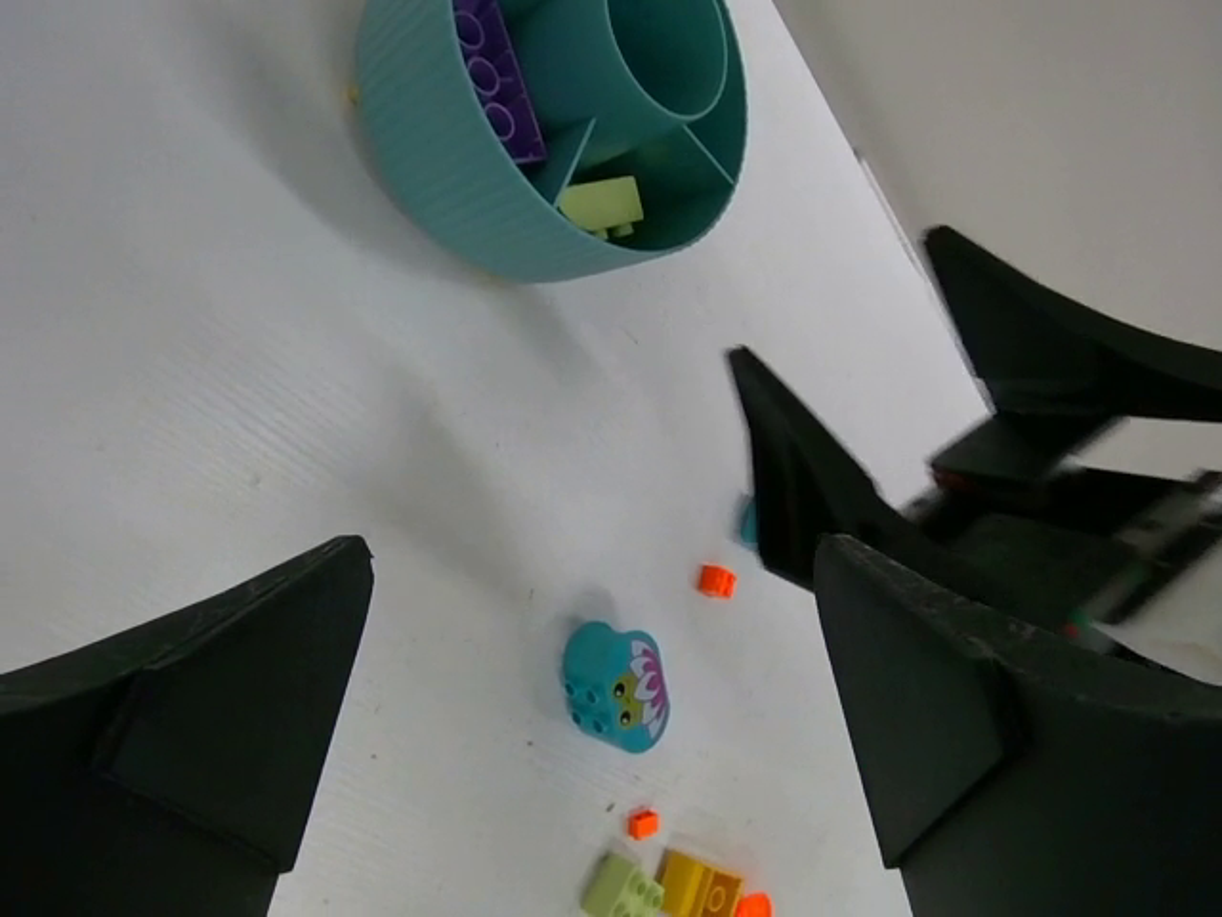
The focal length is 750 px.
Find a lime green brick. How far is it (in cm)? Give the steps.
Position in the image: (621, 889)
Edge pixels: (590, 885), (659, 885)
Apparent span = 659 - 590 = 69 px
Real span: about 3.7 cm
Distance from the camera = focal length * real span / apparent span = 750 * 3.7 / 69 = 40.2 cm
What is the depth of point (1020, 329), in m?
0.27
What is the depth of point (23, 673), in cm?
8.3
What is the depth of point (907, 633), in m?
0.10
